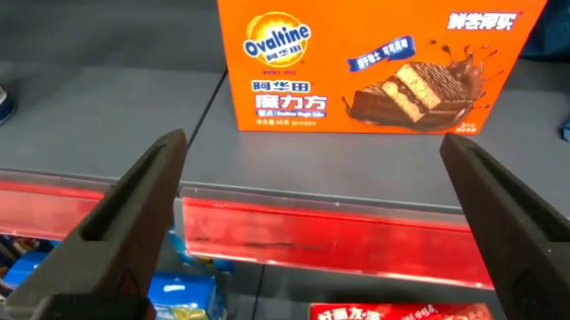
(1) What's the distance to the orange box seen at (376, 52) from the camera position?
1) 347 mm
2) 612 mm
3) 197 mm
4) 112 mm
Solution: 3)
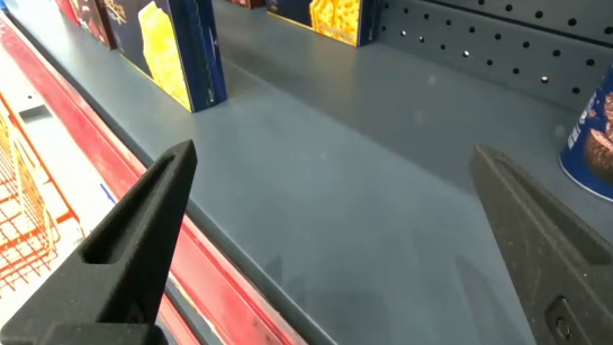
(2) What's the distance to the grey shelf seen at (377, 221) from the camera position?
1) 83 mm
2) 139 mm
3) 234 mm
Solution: 3)
